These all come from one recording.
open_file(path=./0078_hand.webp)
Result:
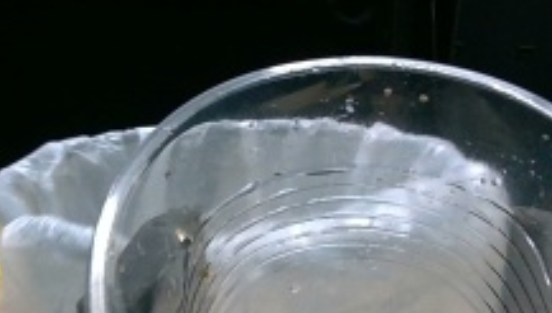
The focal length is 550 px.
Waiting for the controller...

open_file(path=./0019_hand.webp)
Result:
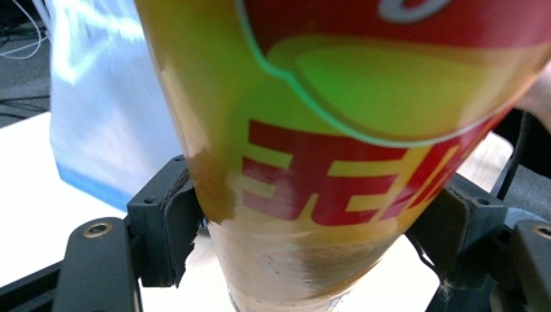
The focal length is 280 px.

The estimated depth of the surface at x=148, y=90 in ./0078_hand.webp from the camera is one hundred twenty-eight centimetres.
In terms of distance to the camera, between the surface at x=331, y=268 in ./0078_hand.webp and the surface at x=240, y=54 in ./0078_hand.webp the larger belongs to the surface at x=240, y=54 in ./0078_hand.webp.
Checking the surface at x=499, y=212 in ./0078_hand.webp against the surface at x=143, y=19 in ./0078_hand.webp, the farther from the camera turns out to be the surface at x=143, y=19 in ./0078_hand.webp.
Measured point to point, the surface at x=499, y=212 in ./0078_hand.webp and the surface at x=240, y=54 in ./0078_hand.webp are one hundred thirty centimetres apart.
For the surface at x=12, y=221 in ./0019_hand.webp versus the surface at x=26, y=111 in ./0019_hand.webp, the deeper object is the surface at x=26, y=111 in ./0019_hand.webp.
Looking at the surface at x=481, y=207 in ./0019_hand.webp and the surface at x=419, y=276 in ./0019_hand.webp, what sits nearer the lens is the surface at x=481, y=207 in ./0019_hand.webp.
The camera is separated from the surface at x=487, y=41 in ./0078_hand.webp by one hundred sixty-five centimetres.
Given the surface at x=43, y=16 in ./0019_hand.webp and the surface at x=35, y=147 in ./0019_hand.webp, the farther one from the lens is the surface at x=43, y=16 in ./0019_hand.webp.
